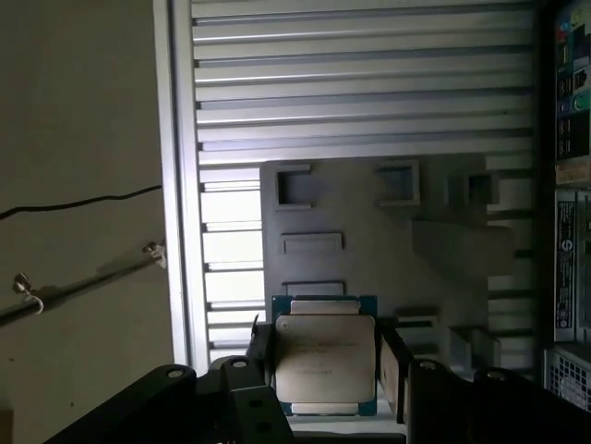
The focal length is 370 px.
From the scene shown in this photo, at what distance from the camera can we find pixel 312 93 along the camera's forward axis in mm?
352

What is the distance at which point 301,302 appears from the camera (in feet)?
0.522

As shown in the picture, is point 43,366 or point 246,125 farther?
point 43,366

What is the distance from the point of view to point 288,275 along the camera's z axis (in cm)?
35.3

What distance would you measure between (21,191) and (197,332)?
1153mm

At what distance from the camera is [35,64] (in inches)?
45.43

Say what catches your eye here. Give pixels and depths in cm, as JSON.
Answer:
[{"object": "cpu", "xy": [323, 355], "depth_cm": 15.5}]

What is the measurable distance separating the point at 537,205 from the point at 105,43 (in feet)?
4.225

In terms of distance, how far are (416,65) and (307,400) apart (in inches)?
12.58

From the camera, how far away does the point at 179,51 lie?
351 millimetres

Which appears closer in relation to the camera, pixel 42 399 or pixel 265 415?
pixel 265 415

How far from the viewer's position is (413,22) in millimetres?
346

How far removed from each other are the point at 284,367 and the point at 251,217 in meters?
0.217

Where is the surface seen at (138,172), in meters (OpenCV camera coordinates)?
(-0.507, -0.172, 1.162)

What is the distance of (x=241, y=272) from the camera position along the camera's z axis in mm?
362

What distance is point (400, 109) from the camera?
351 millimetres

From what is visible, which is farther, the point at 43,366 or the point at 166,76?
the point at 43,366

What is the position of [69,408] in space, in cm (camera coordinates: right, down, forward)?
(-76.5, 61.3, 121.8)
